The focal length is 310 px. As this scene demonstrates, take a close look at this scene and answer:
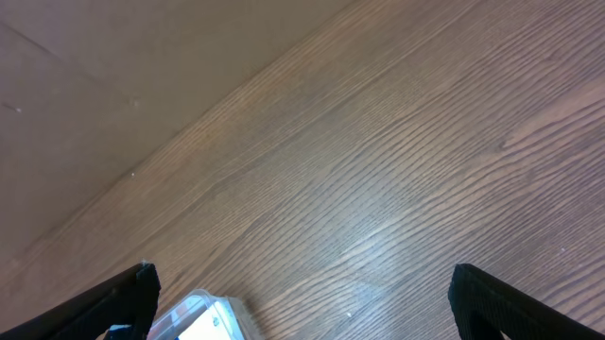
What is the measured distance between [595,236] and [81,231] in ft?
2.703

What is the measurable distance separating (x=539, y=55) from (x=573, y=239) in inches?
10.34

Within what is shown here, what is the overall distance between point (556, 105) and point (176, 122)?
1.996 ft

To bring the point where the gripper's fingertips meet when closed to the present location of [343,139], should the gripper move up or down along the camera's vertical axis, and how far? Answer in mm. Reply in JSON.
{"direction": "up", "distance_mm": 82}

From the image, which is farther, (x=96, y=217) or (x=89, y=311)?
(x=96, y=217)

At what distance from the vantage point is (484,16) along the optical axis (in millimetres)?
487

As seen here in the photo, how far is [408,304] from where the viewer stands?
39.1cm

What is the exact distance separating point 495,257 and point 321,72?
0.390 meters

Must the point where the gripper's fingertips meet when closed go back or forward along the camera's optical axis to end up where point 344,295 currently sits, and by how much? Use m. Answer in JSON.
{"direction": "forward", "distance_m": 0.324}

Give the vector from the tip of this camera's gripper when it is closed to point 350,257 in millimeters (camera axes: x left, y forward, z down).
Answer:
(-71, 338, 90)

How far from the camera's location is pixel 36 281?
1.988 ft

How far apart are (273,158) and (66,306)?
1.515ft

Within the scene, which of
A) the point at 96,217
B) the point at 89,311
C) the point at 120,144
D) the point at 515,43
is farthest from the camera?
the point at 96,217

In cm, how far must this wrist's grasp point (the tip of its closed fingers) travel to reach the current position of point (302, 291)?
37.1

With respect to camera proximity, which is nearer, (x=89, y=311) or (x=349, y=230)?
(x=89, y=311)

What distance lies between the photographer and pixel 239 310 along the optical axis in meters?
0.425

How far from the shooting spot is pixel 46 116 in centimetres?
44.2

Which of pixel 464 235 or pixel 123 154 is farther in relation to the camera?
pixel 123 154

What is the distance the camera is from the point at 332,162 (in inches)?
19.23

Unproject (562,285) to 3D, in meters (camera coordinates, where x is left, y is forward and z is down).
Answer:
(-0.301, 0.348, 0.134)

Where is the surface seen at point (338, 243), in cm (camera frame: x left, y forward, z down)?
(-5.7, 44.4, 10.8)

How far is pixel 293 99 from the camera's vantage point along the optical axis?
1.809ft

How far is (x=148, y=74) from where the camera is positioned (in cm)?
47.3

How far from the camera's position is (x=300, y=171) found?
0.501 m

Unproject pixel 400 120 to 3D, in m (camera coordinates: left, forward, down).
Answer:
(-0.156, 0.476, -0.075)

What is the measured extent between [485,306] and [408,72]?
18.95 inches

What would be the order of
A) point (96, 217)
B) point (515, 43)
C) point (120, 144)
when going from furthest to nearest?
1. point (96, 217)
2. point (120, 144)
3. point (515, 43)
